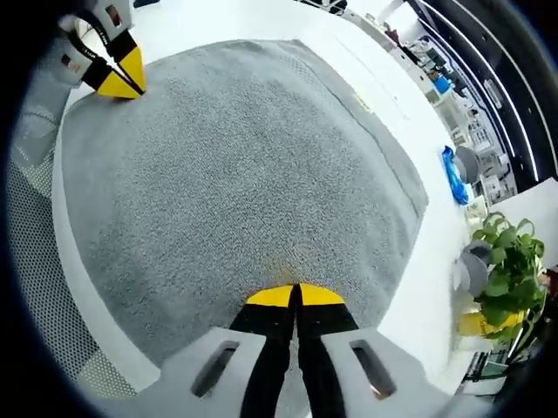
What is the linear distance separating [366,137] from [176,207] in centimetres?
21.8

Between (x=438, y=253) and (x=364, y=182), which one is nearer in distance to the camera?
(x=364, y=182)

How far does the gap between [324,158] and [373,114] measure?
15.6cm

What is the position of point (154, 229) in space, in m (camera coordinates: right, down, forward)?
(-0.084, 0.017, 0.092)

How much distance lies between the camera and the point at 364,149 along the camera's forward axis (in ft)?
0.640

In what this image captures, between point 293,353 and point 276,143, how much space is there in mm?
169

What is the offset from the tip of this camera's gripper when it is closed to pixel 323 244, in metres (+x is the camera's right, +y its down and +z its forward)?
(0.014, -0.024, 0.009)

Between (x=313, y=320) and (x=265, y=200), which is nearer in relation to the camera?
(x=313, y=320)

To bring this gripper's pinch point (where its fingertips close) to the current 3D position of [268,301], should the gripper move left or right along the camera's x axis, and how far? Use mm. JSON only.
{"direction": "left", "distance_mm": 22}

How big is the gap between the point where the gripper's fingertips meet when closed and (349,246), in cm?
4.7

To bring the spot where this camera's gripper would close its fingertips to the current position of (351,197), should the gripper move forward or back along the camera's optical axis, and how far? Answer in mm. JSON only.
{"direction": "forward", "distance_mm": 34}

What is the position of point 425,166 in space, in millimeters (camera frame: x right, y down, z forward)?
(266, -71, 284)

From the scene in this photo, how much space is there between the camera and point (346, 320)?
0.066m

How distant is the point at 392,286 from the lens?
16.1 centimetres

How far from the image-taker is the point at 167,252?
0.092 m

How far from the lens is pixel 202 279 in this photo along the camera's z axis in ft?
0.316

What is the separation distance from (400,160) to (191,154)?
0.869ft

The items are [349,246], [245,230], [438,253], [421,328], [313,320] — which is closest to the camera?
[313,320]

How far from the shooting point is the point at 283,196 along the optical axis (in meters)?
0.135

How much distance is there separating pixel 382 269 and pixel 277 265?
0.110 metres

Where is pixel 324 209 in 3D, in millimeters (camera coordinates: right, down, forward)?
(28, 5, 146)

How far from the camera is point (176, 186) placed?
10.5 cm

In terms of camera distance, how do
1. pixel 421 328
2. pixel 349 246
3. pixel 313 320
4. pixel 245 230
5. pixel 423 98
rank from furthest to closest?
pixel 423 98, pixel 421 328, pixel 349 246, pixel 245 230, pixel 313 320

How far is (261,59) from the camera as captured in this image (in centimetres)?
17.5

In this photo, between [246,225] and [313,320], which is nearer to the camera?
[313,320]

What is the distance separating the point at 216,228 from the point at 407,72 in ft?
9.263

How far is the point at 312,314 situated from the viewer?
7.2 centimetres
